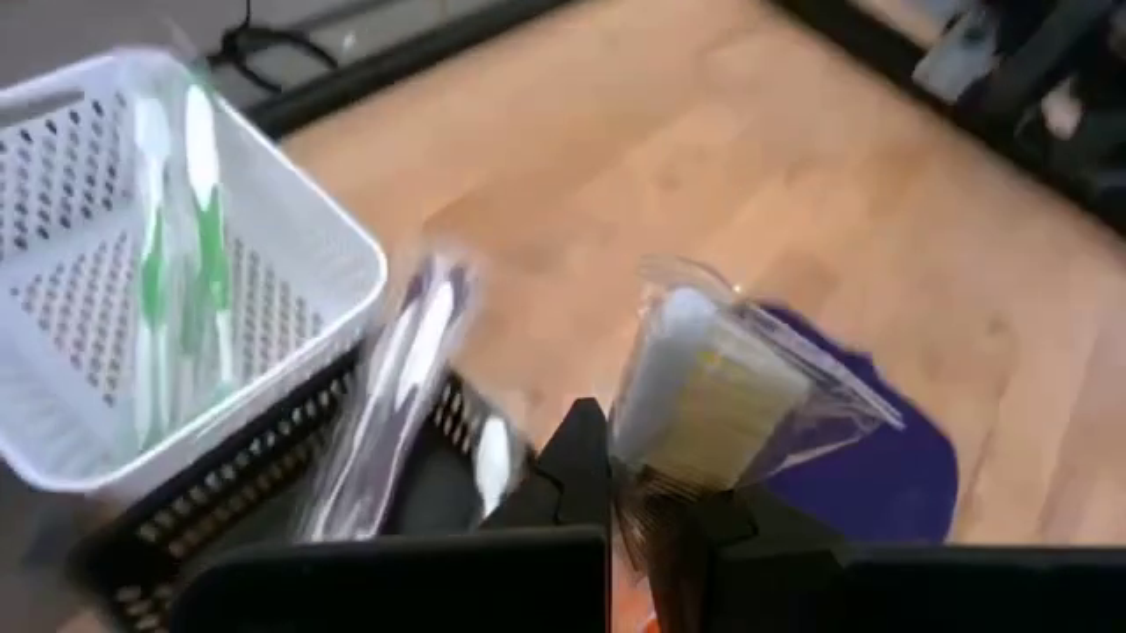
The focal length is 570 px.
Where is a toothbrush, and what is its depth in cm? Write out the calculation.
Location: (150, 120)
Opposite edges: (152, 99), (152, 438)
Apparent size = 438 - 99 = 339 px
True size ≈ 16.0 cm
Depth = focal length * true size / apparent size = 570 * 16.0 / 339 = 26.9 cm
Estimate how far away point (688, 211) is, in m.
0.43
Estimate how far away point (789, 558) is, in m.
0.04
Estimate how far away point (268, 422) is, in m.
0.24
